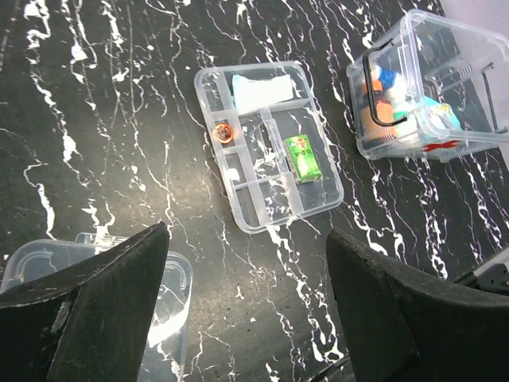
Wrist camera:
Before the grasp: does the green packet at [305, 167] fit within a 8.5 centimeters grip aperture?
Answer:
yes
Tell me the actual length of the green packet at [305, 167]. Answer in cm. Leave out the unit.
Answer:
6.1
